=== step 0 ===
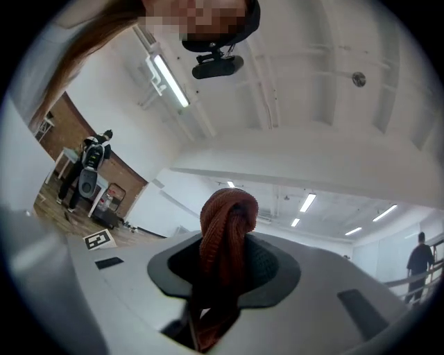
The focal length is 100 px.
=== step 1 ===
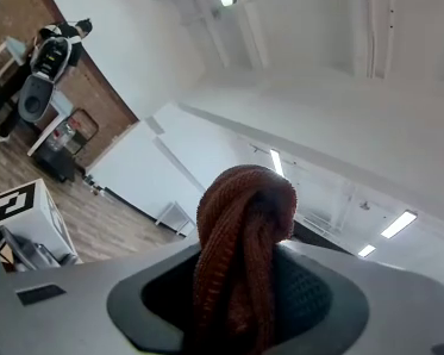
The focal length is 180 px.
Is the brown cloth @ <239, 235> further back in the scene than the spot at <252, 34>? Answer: Nope
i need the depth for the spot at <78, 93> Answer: 2.48 metres
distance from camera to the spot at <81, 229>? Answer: 1.99 metres
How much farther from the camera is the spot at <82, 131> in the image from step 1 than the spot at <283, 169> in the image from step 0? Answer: 1.42 metres
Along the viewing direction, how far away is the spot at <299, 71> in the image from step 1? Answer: 2.14 metres
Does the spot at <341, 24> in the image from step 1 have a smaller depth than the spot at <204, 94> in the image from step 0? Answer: Yep
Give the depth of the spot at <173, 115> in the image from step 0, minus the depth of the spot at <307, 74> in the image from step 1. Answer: 0.46 metres
